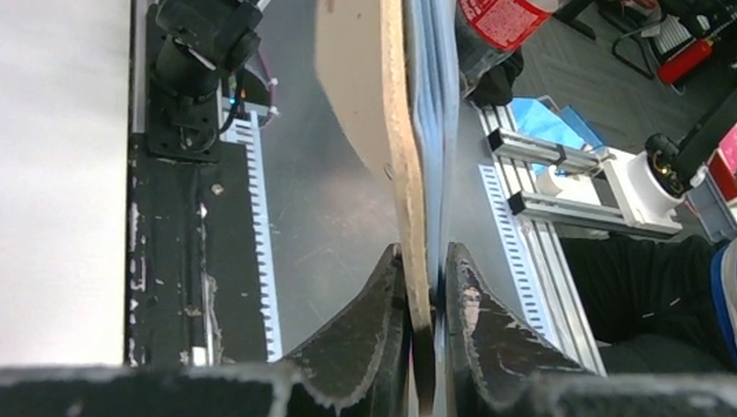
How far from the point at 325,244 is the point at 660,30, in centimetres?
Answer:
434.2
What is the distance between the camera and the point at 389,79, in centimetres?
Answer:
10.2
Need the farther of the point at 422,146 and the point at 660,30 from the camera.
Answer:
point at 660,30
